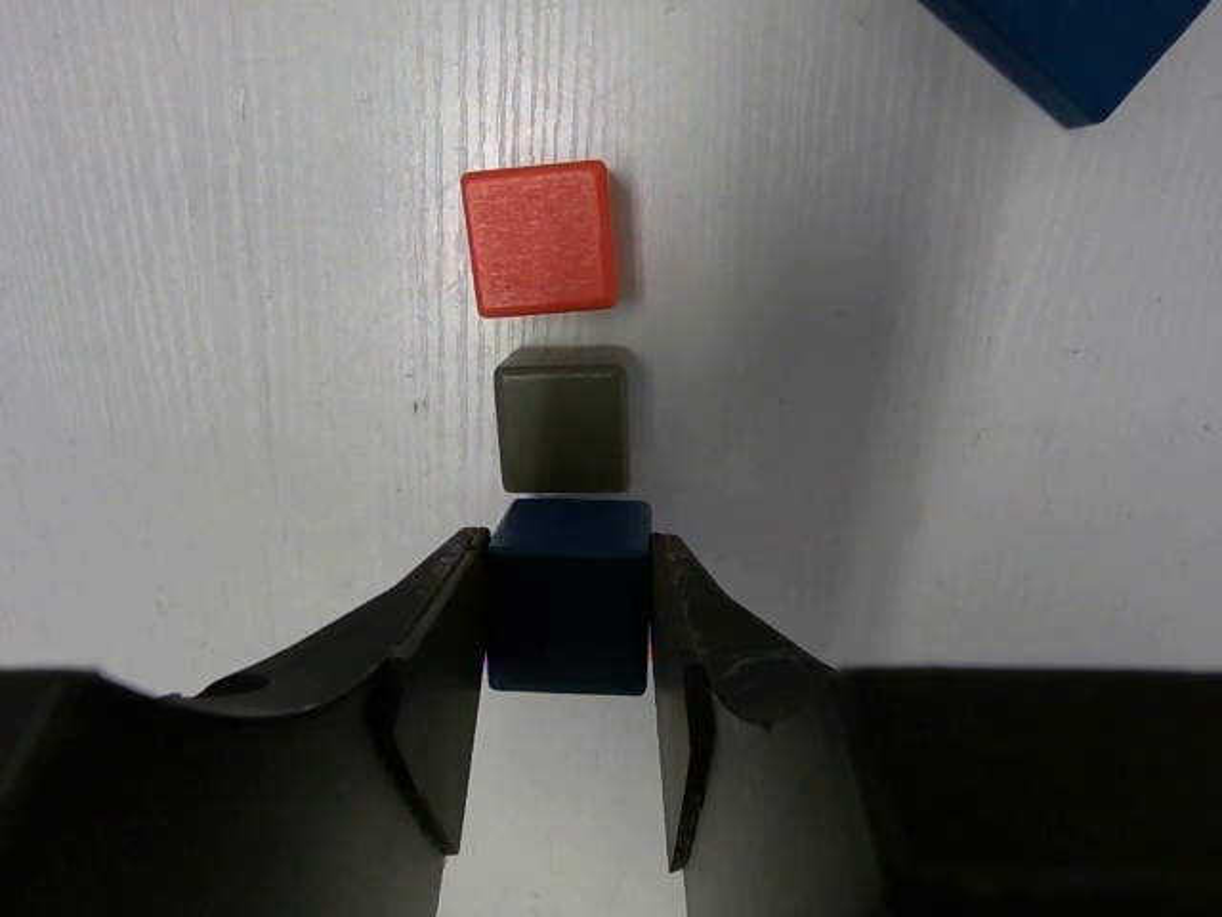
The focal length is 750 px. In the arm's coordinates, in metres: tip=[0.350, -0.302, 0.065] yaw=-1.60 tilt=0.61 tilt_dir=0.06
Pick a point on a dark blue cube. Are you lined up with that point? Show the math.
Dark blue cube: at (566, 558)
Spot straight below the gripper: (569, 550)
Gap right in the picture ≈ 0.001 m
Gap up in the picture ≈ 0.006 m
Picture right, in the arm's axes = (cos(yaw), sin(yaw)) = (cos(-1.60), sin(-1.60)) = (-0.029, -1.000)
Picture up, in the arm's axes = (-sin(yaw), cos(yaw)) = (1.000, -0.029)
Move = gap right * picture right + gap up * picture up = 0.001 * (-0.029, -1.000) + 0.006 * (1.000, -0.029) = (0.006, -0.001) m
New position = tip + move = (0.350, -0.302) + (0.006, -0.001) = (0.356, -0.303) m
Length of the move = sqrt(0.006^2 + (-0.001)^2) = 0.006 m
Lined up (within 0.02 m)? 0.006 < 0.02, so yes
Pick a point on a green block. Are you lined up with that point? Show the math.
Green block: at (562, 396)
Spot straight below the gripper: (569, 550)
Gap right in the picture ≈ -0.004 m
Gap up in the picture ≈ 0.027 m
Picture right, in the arm's axes = (cos(yaw), sin(yaw)) = (cos(-1.60), sin(-1.60)) = (-0.029, -1.000)
Picture up, in the arm's axes = (-sin(yaw), cos(yaw)) = (1.000, -0.029)
Move = gap right * picture right + gap up * picture up = -0.004 * (-0.029, -1.000) + 0.027 * (1.000, -0.029) = (0.027, 0.003) m
New position = tip + move = (0.350, -0.302) + (0.027, 0.003) = (0.377, -0.299) m
Length of the move = sqrt(0.027^2 + 0.003^2) = 0.027 m
Lined up (within 0.02 m)? 0.027 >= 0.02, so no
